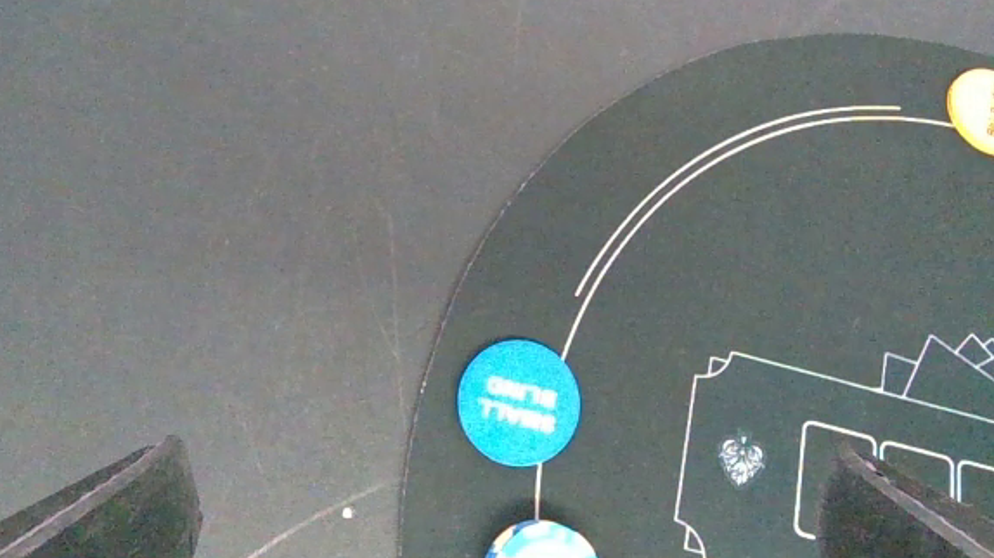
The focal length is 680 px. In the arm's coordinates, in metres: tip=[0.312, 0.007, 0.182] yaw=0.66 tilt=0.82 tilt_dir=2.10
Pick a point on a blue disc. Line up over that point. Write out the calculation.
Blue disc: at (520, 390)
Where the gripper would land: (445, 502)
Offset right in the picture ≈ 0.027 m
Offset up in the picture ≈ 0.042 m
Picture right, in the arm's axes = (cos(yaw), sin(yaw)) = (cos(0.66), sin(0.66)) = (0.790, 0.613)
Picture up, in the arm's axes = (-sin(yaw), cos(yaw)) = (-0.613, 0.790)
Move = offset right × picture right + offset up × picture up = 0.027 × (0.790, 0.613) + 0.042 × (-0.613, 0.790) = (-0.004, 0.050) m
Target = tip + move = (0.312, 0.007) + (-0.004, 0.050) = (0.308, 0.057) m
Length of the move = √((-0.004)² + 0.050²) = 0.050 m
Lined up before moving (within 0.02 m)? 0.050 ≥ 0.02, so no
